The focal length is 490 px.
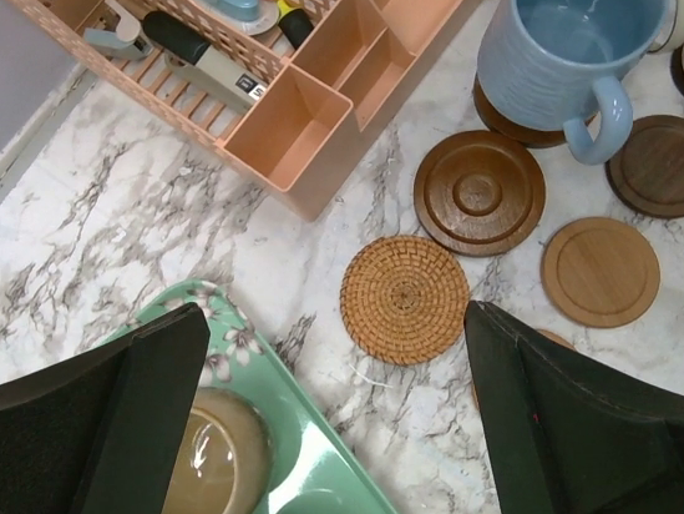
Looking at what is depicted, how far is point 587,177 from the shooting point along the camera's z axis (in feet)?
1.32

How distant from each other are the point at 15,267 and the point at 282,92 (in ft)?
1.02

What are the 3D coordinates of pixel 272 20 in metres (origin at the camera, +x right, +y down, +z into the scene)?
(-0.066, -0.223, 0.460)

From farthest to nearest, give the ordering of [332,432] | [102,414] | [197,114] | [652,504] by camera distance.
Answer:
[197,114] > [332,432] > [102,414] > [652,504]

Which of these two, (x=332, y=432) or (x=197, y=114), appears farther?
(x=197, y=114)

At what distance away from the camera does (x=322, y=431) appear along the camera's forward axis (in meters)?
0.39

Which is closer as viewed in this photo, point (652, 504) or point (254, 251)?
point (652, 504)

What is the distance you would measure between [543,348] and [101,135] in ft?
1.62

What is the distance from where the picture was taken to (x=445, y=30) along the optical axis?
16.51 inches

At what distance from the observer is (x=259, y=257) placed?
0.43 m

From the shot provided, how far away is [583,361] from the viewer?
0.307 feet

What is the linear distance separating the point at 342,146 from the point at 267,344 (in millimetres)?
169

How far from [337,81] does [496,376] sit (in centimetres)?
37.6

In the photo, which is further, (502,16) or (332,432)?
(332,432)

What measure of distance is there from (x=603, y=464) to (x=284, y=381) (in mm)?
355

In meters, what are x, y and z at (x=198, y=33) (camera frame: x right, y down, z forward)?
(-0.131, -0.205, 0.448)

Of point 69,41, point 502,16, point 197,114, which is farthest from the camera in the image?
point 197,114

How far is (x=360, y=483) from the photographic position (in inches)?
15.02

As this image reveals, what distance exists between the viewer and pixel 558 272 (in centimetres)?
38.6

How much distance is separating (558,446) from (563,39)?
342 mm

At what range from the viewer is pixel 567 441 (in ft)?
0.26

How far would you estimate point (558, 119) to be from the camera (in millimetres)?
327

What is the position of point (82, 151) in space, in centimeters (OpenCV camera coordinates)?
(-25.5, -10.4, 48.5)
